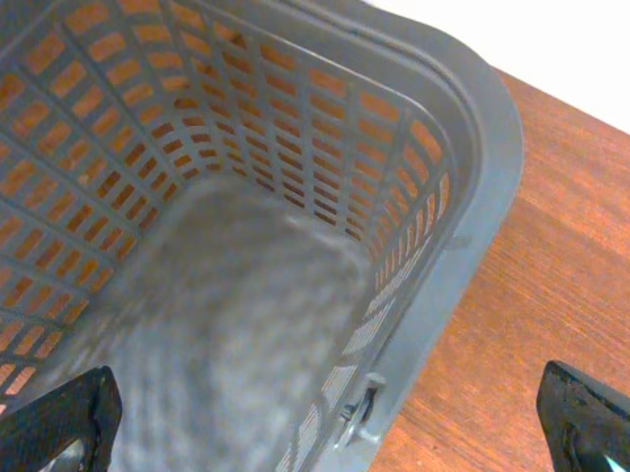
Question: how far left or right do the fingers have to go to be in line with the grey basket at pixel (180, 150)
Answer: Left by 5.9 inches.

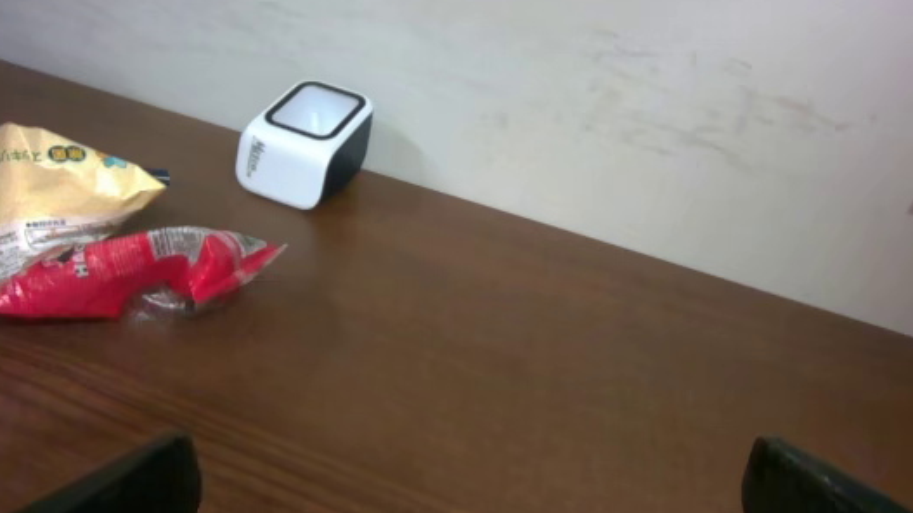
Question: how far left or right do the fingers have to go to be in line with the snack bag at pixel (26, 194)
Answer: Left by 11.3 inches.

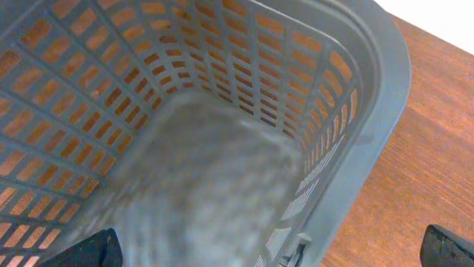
Question: how far left or right do the fingers have to go to be in line with the grey basket at pixel (101, 39)
Answer: Left by 7.5 inches.

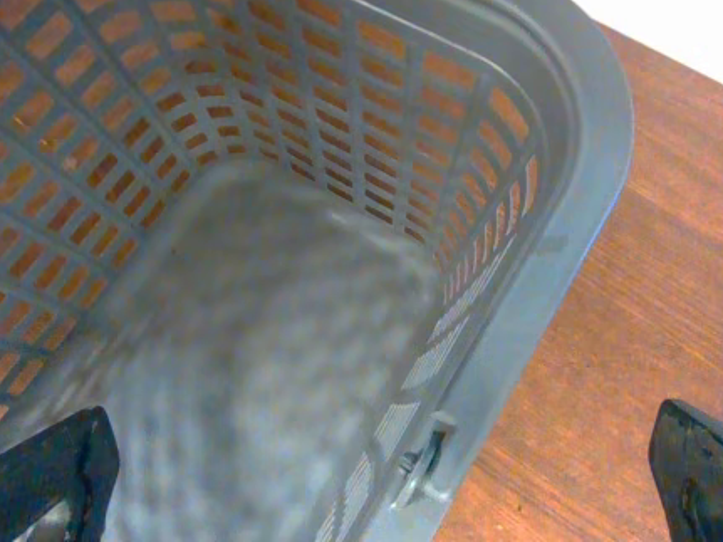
Question: how far left or right do the fingers have to go to be in line with the grey basket at pixel (81, 66)
Answer: Left by 7.5 inches.

